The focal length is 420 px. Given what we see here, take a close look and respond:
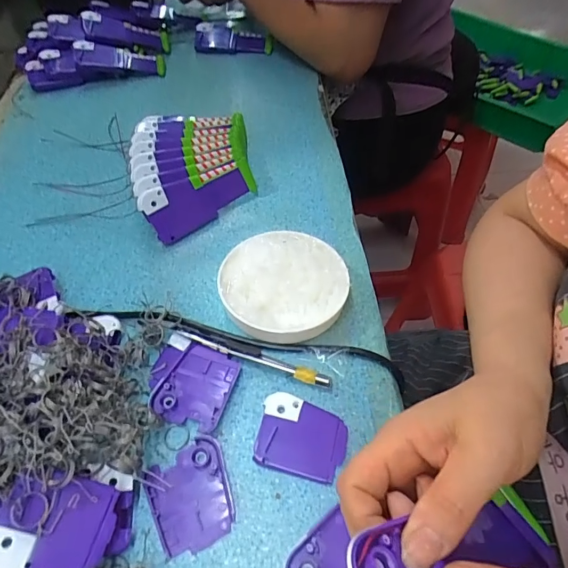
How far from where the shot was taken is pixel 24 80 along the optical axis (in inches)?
23.08

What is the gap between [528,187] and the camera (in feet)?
1.130

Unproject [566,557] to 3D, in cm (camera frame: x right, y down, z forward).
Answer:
(17.0, 16.4, 25.4)

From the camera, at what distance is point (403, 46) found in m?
0.627

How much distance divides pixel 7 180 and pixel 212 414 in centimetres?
37.0

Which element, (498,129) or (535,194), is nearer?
(535,194)

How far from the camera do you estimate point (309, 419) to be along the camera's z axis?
0.304 meters

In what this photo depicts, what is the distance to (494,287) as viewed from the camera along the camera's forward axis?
309 millimetres

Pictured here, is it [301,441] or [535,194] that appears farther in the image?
[535,194]

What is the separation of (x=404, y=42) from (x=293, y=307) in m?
0.490

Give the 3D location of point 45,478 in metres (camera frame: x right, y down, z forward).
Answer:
(-0.136, 0.110, 0.240)

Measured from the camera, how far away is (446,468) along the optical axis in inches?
8.02

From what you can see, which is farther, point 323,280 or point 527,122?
point 527,122

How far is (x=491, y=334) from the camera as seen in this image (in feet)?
0.891

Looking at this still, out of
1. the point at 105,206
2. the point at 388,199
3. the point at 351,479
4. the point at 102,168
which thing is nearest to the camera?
the point at 351,479

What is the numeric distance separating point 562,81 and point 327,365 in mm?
1150

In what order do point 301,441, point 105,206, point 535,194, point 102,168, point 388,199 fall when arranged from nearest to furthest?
point 301,441 → point 535,194 → point 105,206 → point 102,168 → point 388,199

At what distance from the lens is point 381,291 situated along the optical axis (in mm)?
1106

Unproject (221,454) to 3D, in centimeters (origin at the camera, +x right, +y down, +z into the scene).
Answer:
(-4.3, 11.9, 29.4)

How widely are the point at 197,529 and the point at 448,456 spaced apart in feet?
0.542

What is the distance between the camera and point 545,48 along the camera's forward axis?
1.103m

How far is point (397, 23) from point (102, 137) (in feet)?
1.385

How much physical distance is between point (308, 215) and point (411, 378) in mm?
216
